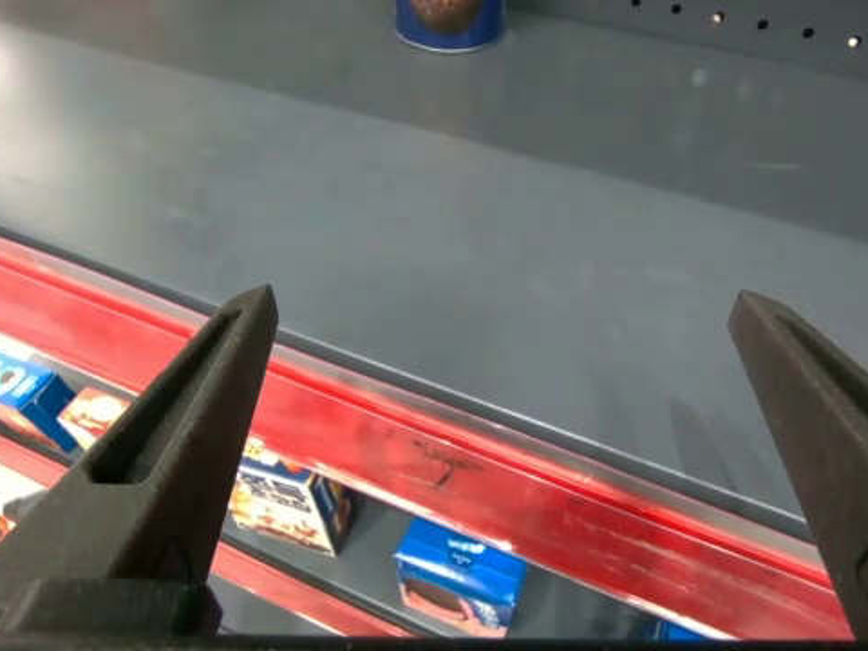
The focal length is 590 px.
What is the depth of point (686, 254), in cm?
26.9
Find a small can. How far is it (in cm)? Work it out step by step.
Location: (458, 29)
Edges: (396, 26), (503, 26)
Size in pixels = 503 - 396 = 107 px
Physical size ~ 6.8 cm
Depth = focal length * physical size / size in pixels = 590 * 6.8 / 107 = 37.5 cm
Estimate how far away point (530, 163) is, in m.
0.306
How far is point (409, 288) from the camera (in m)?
0.257
